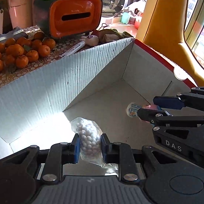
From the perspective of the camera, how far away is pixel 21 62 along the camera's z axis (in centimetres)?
27.7

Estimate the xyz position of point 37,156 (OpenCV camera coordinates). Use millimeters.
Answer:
(-43, 36, 80)

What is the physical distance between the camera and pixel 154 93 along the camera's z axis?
26.4cm

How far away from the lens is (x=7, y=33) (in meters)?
0.389

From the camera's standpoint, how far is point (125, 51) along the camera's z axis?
0.801 ft

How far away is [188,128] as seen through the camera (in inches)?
4.25

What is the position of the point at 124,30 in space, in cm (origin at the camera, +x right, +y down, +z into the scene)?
(36.7, -111.0, 191.3)

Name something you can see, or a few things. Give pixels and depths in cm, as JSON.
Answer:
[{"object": "cardboard box", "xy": [47, 91], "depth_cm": 18.0}, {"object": "cotton swab bag", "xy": [89, 139], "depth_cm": 13.6}]

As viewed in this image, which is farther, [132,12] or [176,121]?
[132,12]

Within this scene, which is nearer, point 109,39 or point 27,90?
point 27,90

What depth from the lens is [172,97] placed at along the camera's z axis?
17.9 centimetres

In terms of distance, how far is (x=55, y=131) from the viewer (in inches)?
8.41

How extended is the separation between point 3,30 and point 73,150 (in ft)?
5.585

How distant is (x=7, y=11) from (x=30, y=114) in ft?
5.096

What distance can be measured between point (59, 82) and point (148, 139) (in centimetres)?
17.6

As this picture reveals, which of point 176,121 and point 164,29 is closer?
point 176,121

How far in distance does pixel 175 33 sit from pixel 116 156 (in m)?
0.611

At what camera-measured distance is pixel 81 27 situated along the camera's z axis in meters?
0.386
